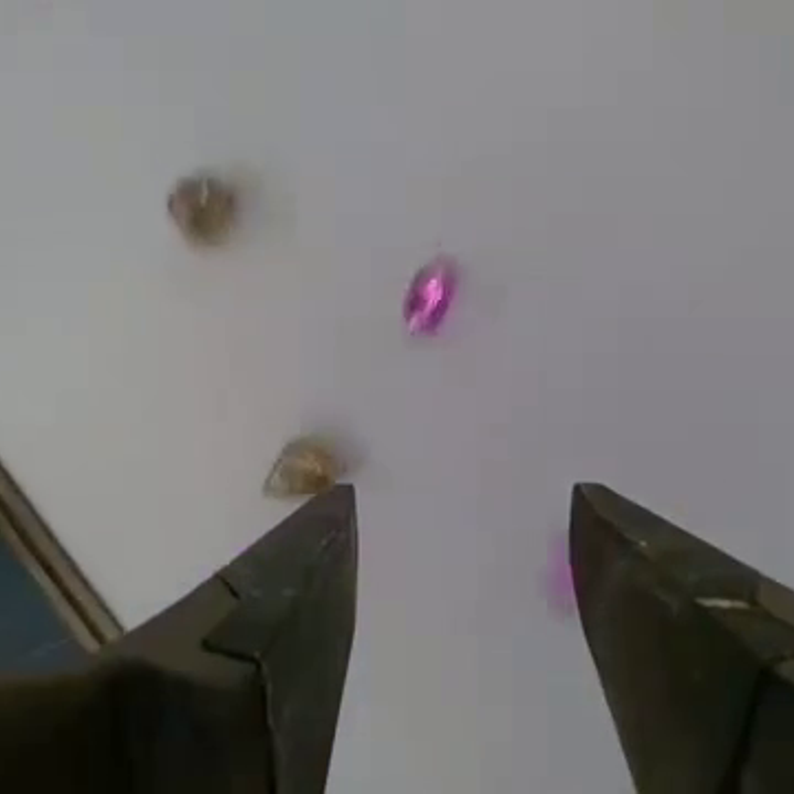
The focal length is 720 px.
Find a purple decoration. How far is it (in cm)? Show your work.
Pixel: (437, 276)
Endpoints: (415, 333), (444, 256)
Apparent size = √((444 − 415)² + (333 − 256)²) = 82 px
Real size ≈ 2.6 cm
Depth = focal length × real size ÷ apparent size = 720 × 2.6 ÷ 82 = 22.8 cm
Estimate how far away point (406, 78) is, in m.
0.222
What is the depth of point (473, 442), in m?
0.234
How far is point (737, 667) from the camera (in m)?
0.065
